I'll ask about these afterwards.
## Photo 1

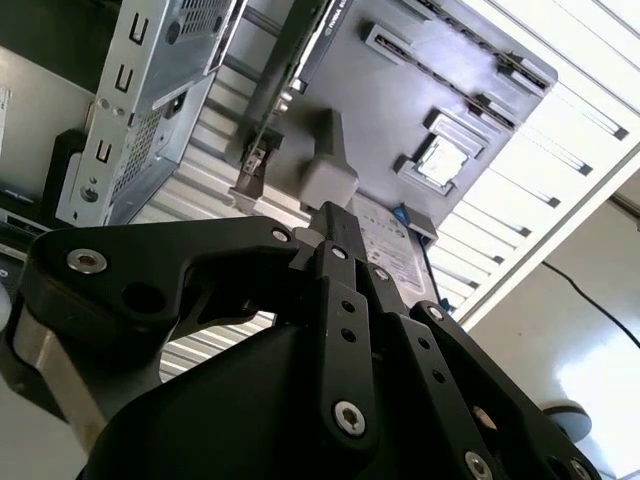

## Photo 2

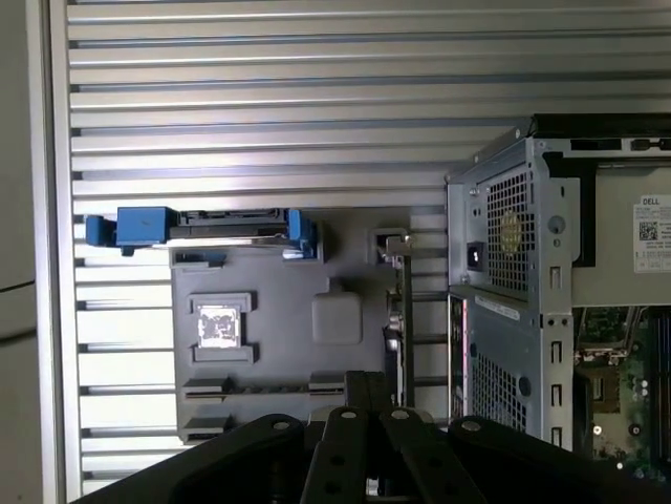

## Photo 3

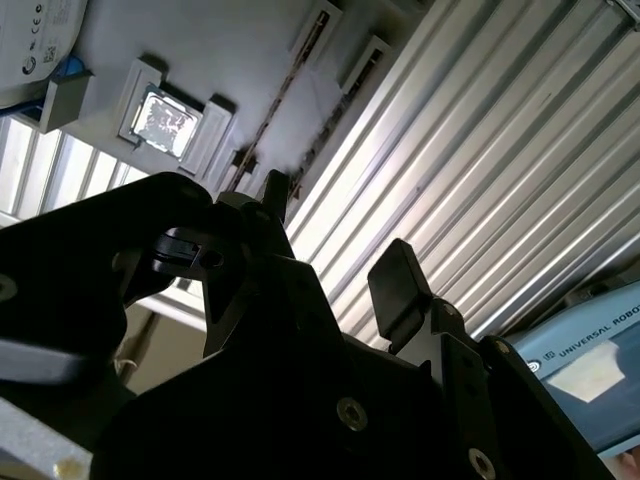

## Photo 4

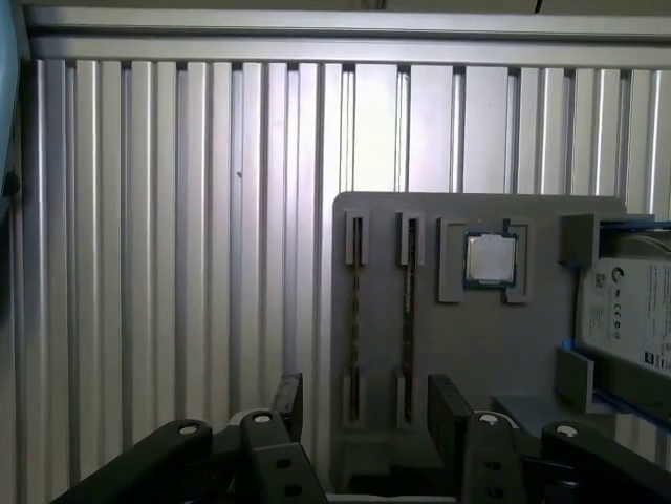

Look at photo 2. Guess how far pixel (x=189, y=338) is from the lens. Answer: The depth is 37.0 cm.
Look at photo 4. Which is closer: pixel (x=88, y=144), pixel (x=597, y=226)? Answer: That would be pixel (x=597, y=226).
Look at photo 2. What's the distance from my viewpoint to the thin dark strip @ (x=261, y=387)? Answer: It's 37.2 cm away.
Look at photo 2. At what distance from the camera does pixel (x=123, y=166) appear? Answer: Roughly 37.9 cm.
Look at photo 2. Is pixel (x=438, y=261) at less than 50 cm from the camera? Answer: Yes.
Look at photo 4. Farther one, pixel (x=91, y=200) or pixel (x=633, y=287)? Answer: Pixel (x=91, y=200) is further away.
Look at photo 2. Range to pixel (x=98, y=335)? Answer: The depth is 38.0 cm.
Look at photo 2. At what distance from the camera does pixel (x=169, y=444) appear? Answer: Close to 38.0 cm.
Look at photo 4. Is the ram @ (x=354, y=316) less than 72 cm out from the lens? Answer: Yes.
